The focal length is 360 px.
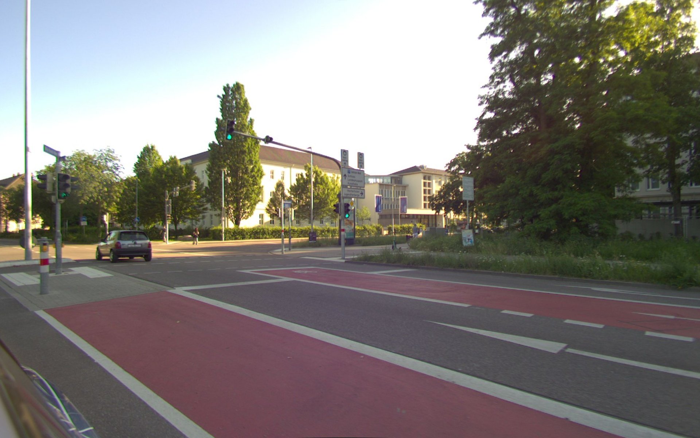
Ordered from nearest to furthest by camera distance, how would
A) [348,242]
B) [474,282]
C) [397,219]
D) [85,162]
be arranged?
1. [474,282]
2. [348,242]
3. [85,162]
4. [397,219]

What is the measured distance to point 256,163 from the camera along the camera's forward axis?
163 ft

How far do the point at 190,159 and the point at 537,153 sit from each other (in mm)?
64309

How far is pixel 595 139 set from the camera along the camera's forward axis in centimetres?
1602

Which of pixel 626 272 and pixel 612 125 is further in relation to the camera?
pixel 612 125

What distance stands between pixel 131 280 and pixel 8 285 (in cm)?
300

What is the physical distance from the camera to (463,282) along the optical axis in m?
10.6

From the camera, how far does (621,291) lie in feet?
29.3

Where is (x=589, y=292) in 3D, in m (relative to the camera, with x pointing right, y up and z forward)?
(6.03, -1.77, 8.95)

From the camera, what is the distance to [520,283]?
34.0 feet

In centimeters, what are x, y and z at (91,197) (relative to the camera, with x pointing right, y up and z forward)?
(-2780, 217, 3993)

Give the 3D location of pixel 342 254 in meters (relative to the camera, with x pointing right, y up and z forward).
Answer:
(-0.12, -2.24, 22.78)

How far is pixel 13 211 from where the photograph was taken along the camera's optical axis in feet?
212

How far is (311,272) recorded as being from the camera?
12.9 metres

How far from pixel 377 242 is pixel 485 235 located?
12393 mm

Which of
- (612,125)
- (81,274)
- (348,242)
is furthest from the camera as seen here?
(348,242)

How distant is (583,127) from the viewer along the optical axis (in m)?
20.1

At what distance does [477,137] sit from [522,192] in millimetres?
4712

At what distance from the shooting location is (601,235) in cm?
1824

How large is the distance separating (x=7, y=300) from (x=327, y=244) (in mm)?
25590

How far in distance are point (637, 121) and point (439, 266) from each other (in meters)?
13.0

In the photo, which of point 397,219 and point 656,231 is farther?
point 397,219

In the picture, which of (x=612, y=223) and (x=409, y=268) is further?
(x=612, y=223)
